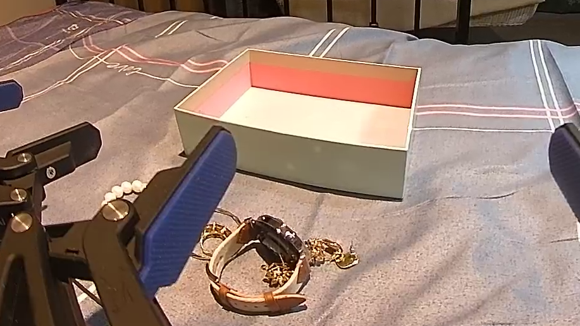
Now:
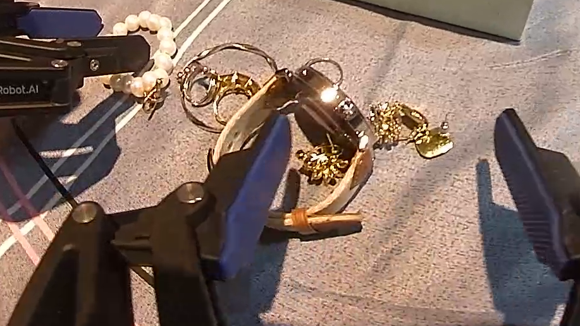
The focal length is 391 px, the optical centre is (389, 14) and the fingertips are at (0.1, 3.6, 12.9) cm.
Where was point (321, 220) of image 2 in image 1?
[280, 297]
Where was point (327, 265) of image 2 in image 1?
out of view
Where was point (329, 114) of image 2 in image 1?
[279, 239]
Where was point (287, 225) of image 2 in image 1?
[259, 302]
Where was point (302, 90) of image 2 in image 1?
[262, 229]
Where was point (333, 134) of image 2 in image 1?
[283, 255]
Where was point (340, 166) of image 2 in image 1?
[289, 274]
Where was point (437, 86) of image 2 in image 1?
[347, 230]
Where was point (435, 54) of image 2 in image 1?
[344, 212]
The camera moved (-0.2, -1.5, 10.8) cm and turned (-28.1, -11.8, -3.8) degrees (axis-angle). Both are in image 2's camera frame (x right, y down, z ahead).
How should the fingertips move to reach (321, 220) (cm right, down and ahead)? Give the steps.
In image 1: (280, 297)
Lens distortion: too large to triangulate
Estimated depth ≈ 11.2 cm
Right of the camera ≈ -2.2 cm
Down from the camera ≈ 6.6 cm
From the fingertips = (right, down, depth) - fingertips = (-2.2, 6.6, 11.2) - (0.1, 3.6, 12.9) = (-2.3, 3.0, -1.7) cm
Between the fingers? no
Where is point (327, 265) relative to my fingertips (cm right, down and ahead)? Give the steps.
In image 1: out of view, so can't triangulate
Estimated depth ≈ 11.2 cm
Right of the camera ≈ -2.1 cm
Down from the camera ≈ 8.6 cm
From the fingertips = (right, down, depth) - fingertips = (-2.1, 8.6, 11.2) - (0.1, 3.6, 12.9) = (-2.2, 5.0, -1.7) cm
Between the fingers? no
